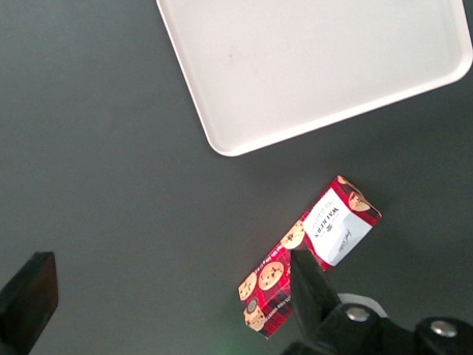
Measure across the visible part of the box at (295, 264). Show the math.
Real size ≈ 23.9 cm
Endpoints: (244, 319), (362, 194)
Size in the image = sqrt((362 - 244)^2 + (319 - 194)^2) = 172 px
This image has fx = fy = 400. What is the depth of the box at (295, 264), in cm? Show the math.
Distance from the camera = focal length * real size / size in the image = 400 * 23.9 / 172 = 55.6 cm
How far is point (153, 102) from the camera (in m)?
0.567
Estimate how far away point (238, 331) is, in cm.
63.8
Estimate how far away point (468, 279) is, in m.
0.612
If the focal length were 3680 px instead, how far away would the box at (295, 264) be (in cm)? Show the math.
Distance from the camera = focal length * real size / size in the image = 3680 * 23.9 / 172 = 511.3 cm
